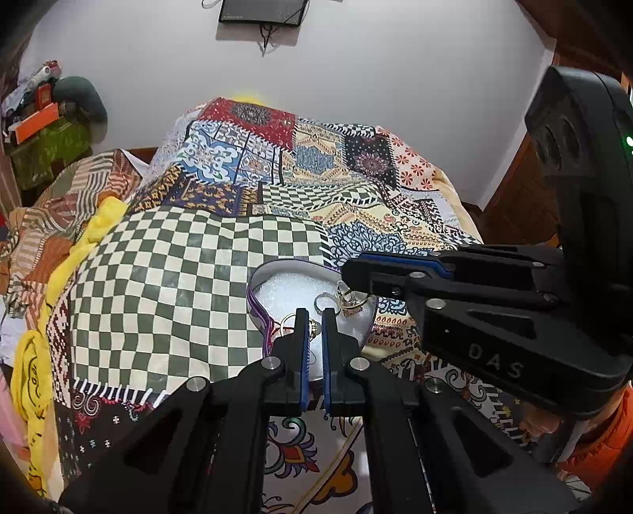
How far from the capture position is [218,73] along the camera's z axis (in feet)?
2.999

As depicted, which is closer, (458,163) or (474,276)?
(474,276)

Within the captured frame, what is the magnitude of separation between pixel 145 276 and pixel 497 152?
2.296 meters

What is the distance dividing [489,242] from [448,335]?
2.179 m

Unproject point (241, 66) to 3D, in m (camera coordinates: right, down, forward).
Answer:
(-0.386, -0.961, 0.917)

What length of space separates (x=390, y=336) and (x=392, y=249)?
0.394 feet

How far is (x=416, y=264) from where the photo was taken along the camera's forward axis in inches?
4.70

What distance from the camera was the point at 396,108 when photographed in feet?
3.994

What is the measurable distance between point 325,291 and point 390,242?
135 millimetres

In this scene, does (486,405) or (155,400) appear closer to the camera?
(155,400)

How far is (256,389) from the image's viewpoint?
2.56 inches

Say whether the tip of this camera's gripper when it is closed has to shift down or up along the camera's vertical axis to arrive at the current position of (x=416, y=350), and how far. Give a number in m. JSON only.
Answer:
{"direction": "down", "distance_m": 0.039}

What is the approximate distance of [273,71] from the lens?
97.9 cm

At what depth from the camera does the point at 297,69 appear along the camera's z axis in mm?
992

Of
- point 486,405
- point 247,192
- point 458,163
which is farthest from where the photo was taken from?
point 458,163

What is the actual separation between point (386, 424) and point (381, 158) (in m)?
0.676

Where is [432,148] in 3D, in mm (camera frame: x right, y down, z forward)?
(809, -743, 1452)

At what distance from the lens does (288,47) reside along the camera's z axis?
0.887 m

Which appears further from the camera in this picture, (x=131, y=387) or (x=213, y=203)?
(x=213, y=203)

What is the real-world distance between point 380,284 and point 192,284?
0.148 m

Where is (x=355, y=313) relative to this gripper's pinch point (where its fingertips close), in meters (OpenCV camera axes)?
(0.029, 0.011, 0.052)

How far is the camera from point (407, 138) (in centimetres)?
138.5

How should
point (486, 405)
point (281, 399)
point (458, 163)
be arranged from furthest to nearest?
point (458, 163) → point (486, 405) → point (281, 399)

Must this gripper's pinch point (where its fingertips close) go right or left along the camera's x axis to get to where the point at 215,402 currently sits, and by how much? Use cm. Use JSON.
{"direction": "left", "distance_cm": 3.2}

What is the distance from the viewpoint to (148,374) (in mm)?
117

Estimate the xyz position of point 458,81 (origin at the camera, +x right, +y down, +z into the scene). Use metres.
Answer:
(0.909, -1.115, 1.060)

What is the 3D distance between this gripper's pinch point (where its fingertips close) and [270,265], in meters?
0.073
